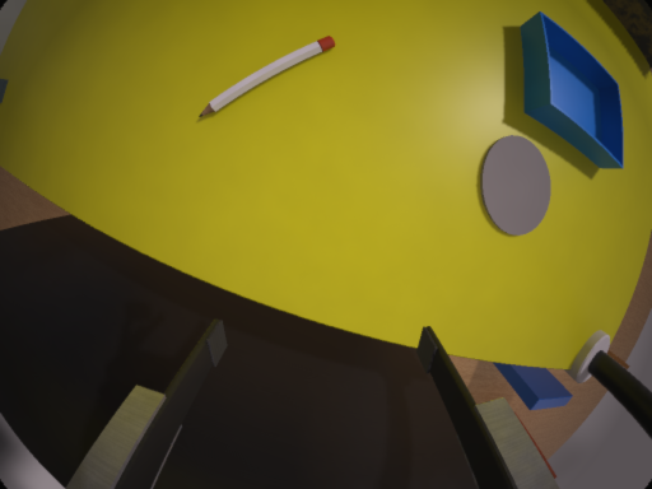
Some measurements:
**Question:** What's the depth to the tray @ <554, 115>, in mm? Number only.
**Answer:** 128

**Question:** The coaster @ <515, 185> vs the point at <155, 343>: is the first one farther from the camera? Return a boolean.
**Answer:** false

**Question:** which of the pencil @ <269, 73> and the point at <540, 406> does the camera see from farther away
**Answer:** point at <540, 406>

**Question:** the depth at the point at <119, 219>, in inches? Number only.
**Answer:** 7.4

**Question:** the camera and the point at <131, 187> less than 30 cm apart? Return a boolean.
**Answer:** true

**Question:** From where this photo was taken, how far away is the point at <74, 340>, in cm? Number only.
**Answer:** 32.3

